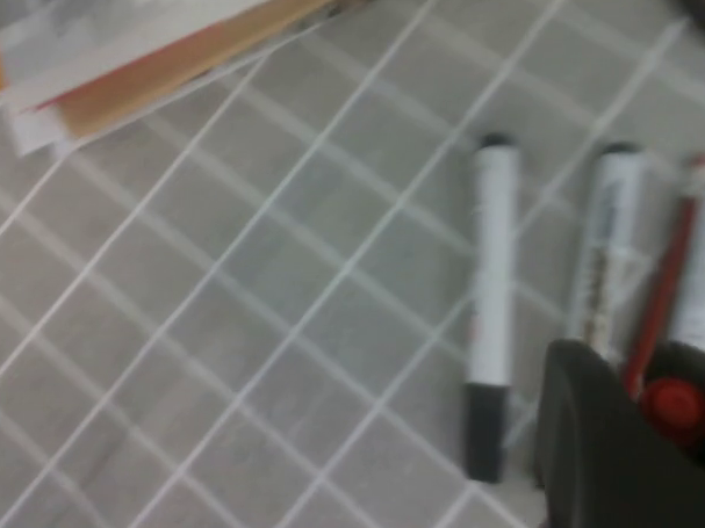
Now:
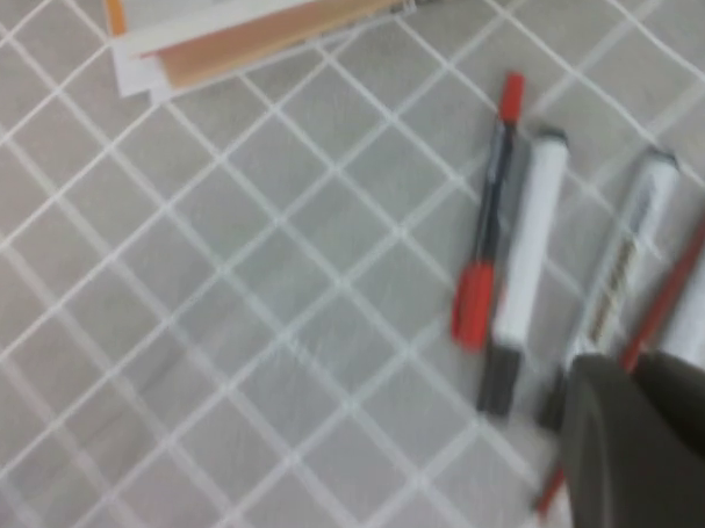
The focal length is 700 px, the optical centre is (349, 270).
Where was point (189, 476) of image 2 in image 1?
out of view
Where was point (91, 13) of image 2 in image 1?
out of view
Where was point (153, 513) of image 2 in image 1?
out of view
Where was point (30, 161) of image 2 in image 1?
out of view
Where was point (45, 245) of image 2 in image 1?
out of view
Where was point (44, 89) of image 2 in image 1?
out of view
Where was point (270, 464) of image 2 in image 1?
out of view
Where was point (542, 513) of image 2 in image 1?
out of view
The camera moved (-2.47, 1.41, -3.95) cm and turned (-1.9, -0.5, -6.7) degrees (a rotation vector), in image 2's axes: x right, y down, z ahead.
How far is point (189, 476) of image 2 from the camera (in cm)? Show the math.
In image 1: out of view, so can't triangulate
Estimated depth ~ 34.4 cm
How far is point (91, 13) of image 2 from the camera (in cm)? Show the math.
In image 1: out of view, so can't triangulate
Estimated depth ~ 39.4 cm
